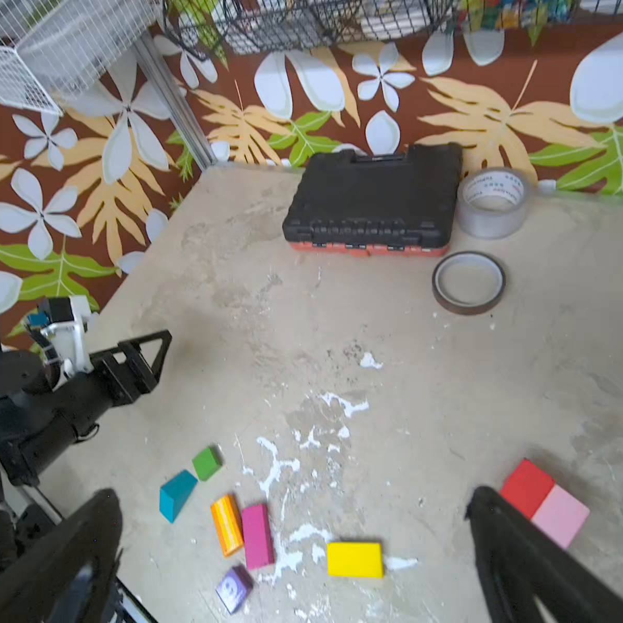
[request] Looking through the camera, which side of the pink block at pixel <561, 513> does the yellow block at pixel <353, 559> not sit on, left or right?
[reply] Right.
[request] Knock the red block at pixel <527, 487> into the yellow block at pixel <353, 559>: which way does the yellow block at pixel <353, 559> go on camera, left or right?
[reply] Left.
